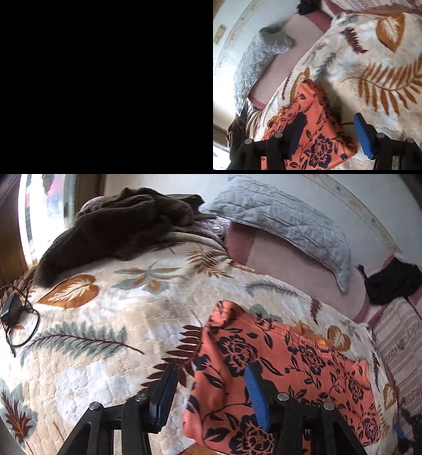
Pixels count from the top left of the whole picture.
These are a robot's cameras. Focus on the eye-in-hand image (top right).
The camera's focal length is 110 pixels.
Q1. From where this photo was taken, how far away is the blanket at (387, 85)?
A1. ~17.7 cm

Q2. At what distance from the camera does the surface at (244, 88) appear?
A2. ~58.4 cm

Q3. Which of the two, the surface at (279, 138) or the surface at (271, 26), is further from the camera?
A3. The surface at (271, 26)

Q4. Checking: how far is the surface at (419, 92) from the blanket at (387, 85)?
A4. ~6.7 cm

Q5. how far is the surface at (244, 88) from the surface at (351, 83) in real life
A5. ~65.1 cm

